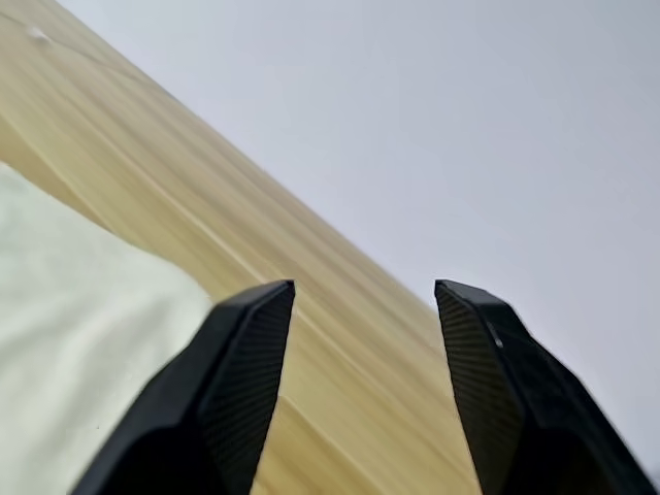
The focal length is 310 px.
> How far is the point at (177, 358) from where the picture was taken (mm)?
The camera is 59 mm from the point at (177, 358).
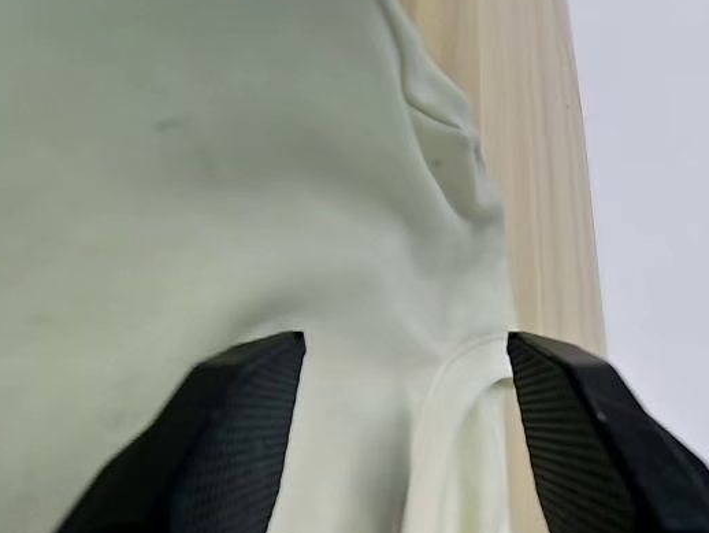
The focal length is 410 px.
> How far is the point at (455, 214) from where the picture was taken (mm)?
The camera is 194 mm from the point at (455, 214).
